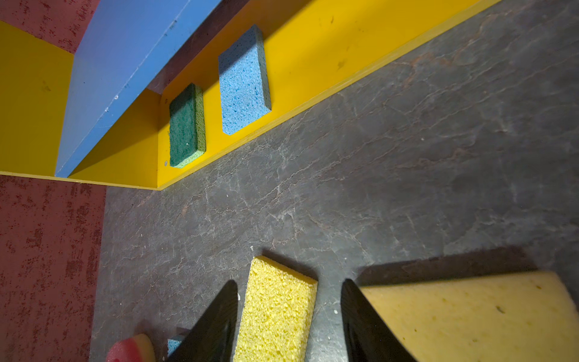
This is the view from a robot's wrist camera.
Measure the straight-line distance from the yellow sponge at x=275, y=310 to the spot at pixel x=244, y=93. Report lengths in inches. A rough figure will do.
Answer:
My estimate is 9 inches.
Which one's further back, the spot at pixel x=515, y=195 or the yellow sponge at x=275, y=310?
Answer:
I think the yellow sponge at x=275, y=310.
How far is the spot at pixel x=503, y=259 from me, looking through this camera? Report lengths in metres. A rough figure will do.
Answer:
0.13 metres.
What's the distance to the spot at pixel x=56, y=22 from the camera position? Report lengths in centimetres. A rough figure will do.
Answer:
About 40 centimetres from the camera.
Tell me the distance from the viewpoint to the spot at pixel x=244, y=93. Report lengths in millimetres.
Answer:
It's roughly 257 millimetres from the lens.
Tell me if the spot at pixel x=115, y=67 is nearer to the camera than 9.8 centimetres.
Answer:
No.
